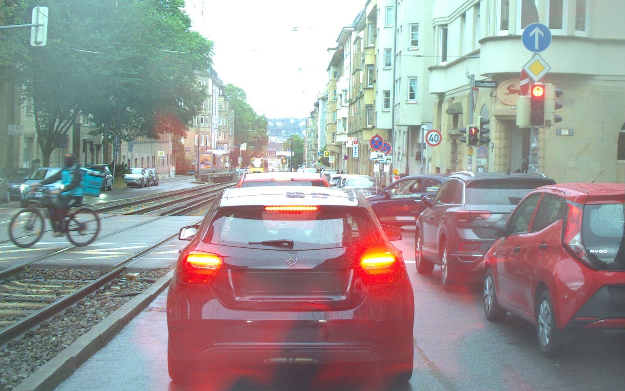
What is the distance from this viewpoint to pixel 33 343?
33.6ft

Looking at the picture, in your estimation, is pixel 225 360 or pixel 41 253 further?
pixel 41 253

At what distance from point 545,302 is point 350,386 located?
272 centimetres

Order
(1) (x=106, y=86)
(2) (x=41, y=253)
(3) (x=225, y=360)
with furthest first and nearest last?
(1) (x=106, y=86), (2) (x=41, y=253), (3) (x=225, y=360)

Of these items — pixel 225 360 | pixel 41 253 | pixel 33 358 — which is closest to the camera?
pixel 225 360

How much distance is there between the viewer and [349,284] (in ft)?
24.9

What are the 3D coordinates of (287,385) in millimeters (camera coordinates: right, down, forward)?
(-156, 1312, 7610)

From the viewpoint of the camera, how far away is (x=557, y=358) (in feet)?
29.7

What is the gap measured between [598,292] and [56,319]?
18.8 feet

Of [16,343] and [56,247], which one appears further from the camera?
[56,247]

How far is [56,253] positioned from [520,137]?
787 inches

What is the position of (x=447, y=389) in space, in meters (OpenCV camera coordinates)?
(0.96, 1.38, 7.83)

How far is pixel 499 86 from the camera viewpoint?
106 feet

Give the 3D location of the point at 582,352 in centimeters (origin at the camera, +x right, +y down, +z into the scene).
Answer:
(228, 133, 935)

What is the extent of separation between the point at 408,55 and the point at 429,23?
11.0ft

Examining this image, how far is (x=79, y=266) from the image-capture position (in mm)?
16975

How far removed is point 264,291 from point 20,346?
10.9 ft

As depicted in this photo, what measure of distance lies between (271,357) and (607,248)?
3.07 meters

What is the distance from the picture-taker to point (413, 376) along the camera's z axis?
24.8 feet

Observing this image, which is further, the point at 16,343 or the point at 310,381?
the point at 16,343

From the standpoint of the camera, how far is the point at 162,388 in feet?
24.9

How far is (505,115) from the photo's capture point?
35543mm

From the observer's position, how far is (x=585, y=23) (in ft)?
111
